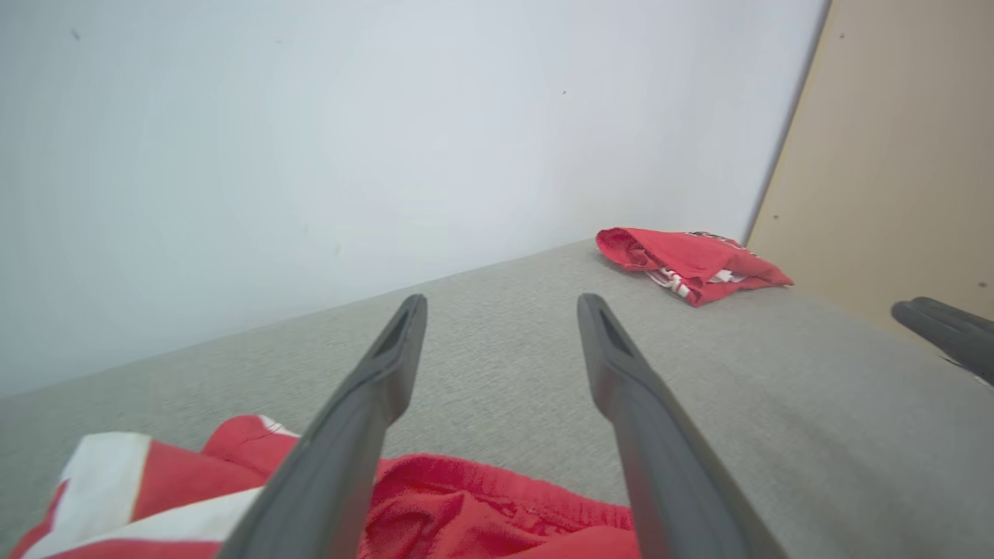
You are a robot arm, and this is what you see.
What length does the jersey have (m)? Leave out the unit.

0.207

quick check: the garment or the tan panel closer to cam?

garment

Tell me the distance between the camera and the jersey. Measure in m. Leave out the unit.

0.430

